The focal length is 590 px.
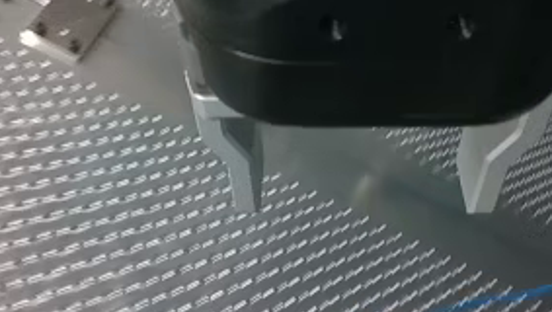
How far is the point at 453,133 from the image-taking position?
738 mm

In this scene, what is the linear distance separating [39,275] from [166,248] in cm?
9.1

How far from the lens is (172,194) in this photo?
49.2 cm

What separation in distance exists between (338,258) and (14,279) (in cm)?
26.2

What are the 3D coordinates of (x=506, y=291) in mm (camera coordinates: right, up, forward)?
(241, -142, 603)

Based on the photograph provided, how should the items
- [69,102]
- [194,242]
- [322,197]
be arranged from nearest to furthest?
[194,242] → [69,102] → [322,197]

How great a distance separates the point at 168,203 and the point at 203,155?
0.065m

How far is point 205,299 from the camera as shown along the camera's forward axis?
1.463 ft

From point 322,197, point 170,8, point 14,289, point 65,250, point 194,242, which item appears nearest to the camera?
point 14,289

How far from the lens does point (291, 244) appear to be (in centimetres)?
51.4

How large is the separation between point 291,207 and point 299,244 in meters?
0.039

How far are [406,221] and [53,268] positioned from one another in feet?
1.120

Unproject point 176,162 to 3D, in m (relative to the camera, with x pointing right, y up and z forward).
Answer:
(-0.085, -0.006, 0.515)

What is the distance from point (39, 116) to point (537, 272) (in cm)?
53.0

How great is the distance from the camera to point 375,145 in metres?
0.654

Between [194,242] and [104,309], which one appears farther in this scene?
[194,242]

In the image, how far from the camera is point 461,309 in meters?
0.558

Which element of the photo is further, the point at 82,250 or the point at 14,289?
the point at 82,250

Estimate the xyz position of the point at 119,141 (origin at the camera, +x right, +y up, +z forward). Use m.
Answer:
(-0.129, 0.012, 0.502)

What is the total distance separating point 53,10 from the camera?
55.1 cm

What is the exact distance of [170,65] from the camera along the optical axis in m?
0.585

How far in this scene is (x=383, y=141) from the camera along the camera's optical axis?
66.3 centimetres

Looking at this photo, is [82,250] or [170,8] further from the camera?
[170,8]
